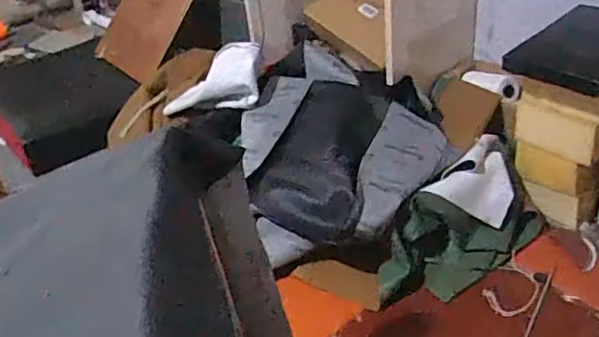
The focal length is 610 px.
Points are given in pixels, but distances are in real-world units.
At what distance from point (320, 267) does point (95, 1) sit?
1.478m

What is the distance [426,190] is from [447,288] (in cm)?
16.8

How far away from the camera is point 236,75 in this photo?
1.249 metres

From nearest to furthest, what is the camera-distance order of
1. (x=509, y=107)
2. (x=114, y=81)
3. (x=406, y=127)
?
(x=406, y=127)
(x=509, y=107)
(x=114, y=81)

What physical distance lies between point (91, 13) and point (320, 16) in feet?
3.393

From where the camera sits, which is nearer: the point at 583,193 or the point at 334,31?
the point at 583,193

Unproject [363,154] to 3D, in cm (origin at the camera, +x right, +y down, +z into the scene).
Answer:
(11.5, -2.5, 108.3)

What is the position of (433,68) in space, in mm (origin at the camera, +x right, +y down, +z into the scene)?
(299, -222, 1336)

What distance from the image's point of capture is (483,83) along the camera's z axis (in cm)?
130.6

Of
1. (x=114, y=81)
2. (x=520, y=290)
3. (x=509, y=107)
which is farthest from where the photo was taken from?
(x=114, y=81)

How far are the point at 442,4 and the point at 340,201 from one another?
50.2 centimetres

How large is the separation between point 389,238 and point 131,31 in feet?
3.117

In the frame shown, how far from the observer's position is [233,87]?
4.121 ft

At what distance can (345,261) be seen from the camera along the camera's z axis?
1.102 m

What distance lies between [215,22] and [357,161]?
0.694m

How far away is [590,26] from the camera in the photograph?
101.5 cm

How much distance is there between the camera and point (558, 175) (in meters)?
1.077

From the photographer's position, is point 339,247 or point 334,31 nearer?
point 339,247

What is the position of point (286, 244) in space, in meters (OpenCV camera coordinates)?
(-0.023, 0.134, 1.091)

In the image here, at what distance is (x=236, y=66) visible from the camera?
1247mm

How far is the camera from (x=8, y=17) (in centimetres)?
199.8

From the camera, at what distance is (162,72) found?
151.5 cm
